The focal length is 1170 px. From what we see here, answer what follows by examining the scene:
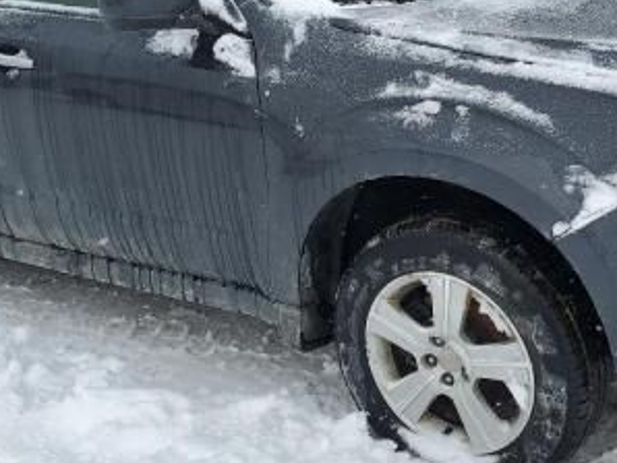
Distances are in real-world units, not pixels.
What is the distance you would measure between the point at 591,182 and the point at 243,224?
1119 mm

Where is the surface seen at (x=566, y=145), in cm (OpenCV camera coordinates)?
(61, -20, 276)

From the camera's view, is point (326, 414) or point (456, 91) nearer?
point (456, 91)

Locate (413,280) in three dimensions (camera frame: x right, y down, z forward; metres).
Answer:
(0.28, 0.13, 3.14)

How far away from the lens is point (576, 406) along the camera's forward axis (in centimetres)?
295

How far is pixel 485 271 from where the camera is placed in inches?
117

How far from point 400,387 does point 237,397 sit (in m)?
0.71

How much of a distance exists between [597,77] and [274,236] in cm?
107

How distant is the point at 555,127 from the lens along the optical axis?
9.10ft

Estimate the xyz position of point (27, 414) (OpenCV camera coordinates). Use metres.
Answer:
(-0.88, 0.57, 3.74)

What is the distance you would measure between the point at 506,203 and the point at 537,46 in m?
0.42

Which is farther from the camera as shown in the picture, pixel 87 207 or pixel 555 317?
pixel 87 207

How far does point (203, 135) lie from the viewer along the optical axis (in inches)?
134

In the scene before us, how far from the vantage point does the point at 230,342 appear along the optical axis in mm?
4208

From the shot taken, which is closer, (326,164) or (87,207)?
(326,164)

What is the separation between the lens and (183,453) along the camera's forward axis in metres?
3.43

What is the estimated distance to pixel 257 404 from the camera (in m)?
3.69

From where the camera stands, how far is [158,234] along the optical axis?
368 cm

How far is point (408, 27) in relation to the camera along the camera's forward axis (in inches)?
123

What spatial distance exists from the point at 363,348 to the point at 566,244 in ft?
2.49

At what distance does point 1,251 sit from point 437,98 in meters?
2.04
